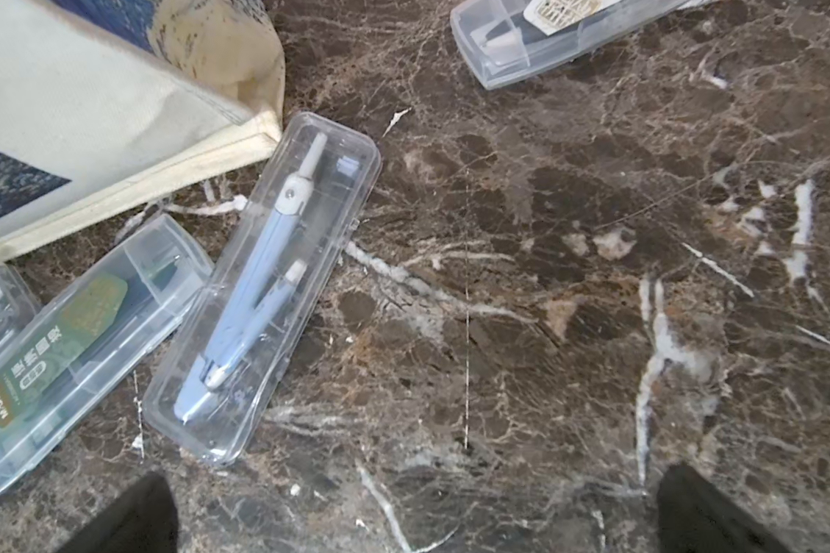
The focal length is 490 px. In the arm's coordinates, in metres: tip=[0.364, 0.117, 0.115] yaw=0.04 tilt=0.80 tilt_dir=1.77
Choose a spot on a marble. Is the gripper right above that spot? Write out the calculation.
Marble: at (756, 250)
Where the gripper would land: (457, 446)
Error right in the image ≈ 0.119 m
Error up in the image ≈ 0.069 m
Image right, in the arm's axes = (cos(yaw), sin(yaw)) = (cos(0.04), sin(0.04)) = (0.999, 0.040)
Image up, in the arm's axes = (-sin(yaw), cos(yaw)) = (-0.040, 0.999)
Move = error right × image right + error up × image up = 0.119 × (0.999, 0.040) + 0.069 × (-0.040, 0.999) = (0.116, 0.074) m
New position = tip + move = (0.364, 0.117) + (0.116, 0.074) = (0.480, 0.191) m
Distance to move = √(0.116² + 0.074²) = 0.138 m
Lined up (within 0.02 m)? 0.138 ≥ 0.02, so no
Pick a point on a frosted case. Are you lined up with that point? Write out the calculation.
Frosted case: at (115, 315)
Where the gripper would land: (457, 446)
Error right in the image ≈ -0.145 m
Error up in the image ≈ 0.046 m
Image right, in the arm's axes = (cos(yaw), sin(yaw)) = (cos(0.04), sin(0.04)) = (0.999, 0.040)
Image up, in the arm's axes = (-sin(yaw), cos(yaw)) = (-0.040, 0.999)
Move = error right × image right + error up × image up = -0.145 × (0.999, 0.040) + 0.046 × (-0.040, 0.999) = (-0.147, 0.040) m
New position = tip + move = (0.364, 0.117) + (-0.147, 0.040) = (0.217, 0.157) m
Distance to move = √((-0.147)² + 0.040²) = 0.152 m
Lined up (within 0.02 m)? 0.152 ≥ 0.02, so no
